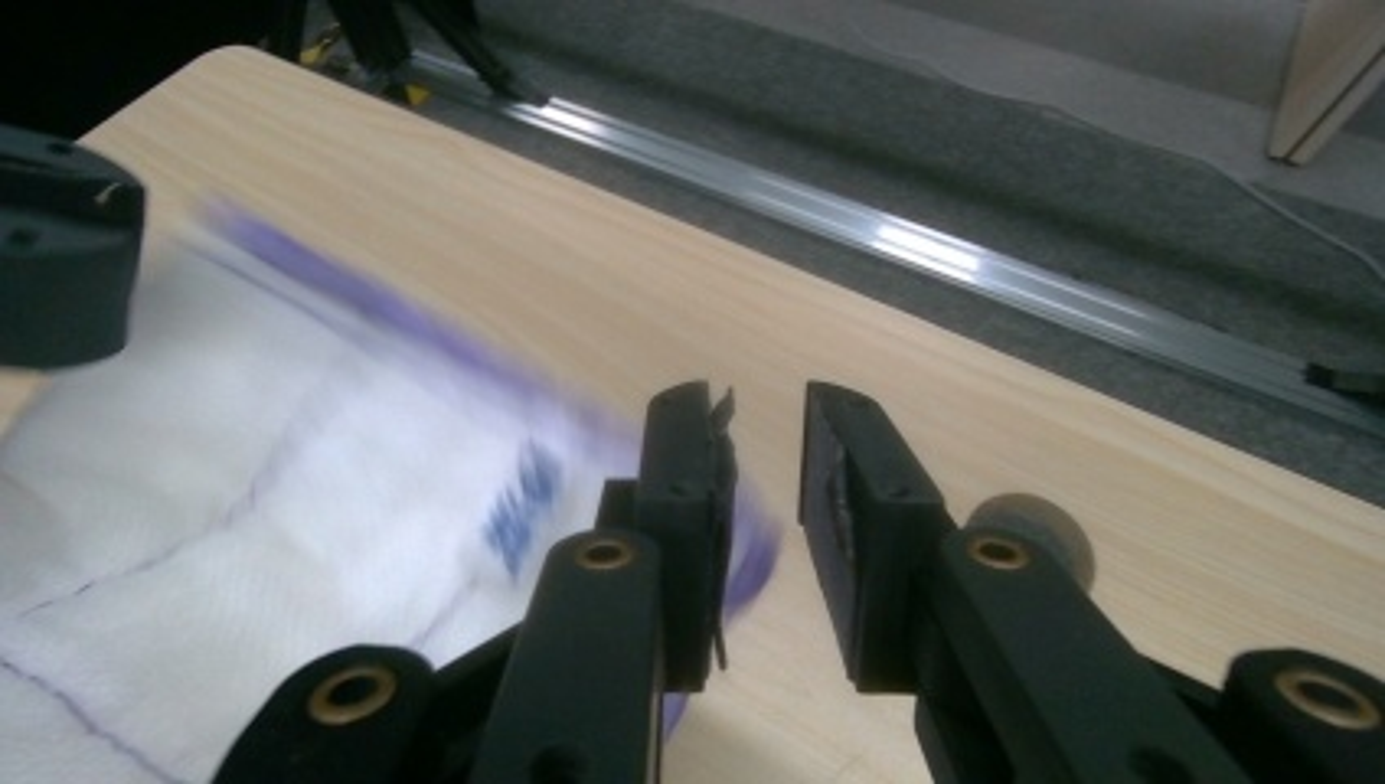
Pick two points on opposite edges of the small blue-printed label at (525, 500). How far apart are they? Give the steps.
True span: about 4.5 cm
Edge pixels: (499, 554), (549, 455)
Apparent span = sqrt((549 - 499)^2 + (554 - 455)^2) = 111 px
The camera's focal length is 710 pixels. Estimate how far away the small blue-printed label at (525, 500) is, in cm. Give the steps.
Depth = focal length * true span / apparent span = 710 * 4.5 / 111 = 28.8 cm
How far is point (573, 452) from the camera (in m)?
0.302
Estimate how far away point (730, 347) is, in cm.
32.5
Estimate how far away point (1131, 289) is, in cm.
107.7
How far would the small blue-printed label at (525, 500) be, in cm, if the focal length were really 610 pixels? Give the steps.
Depth = focal length * true span / apparent span = 610 * 4.5 / 111 = 24.7 cm
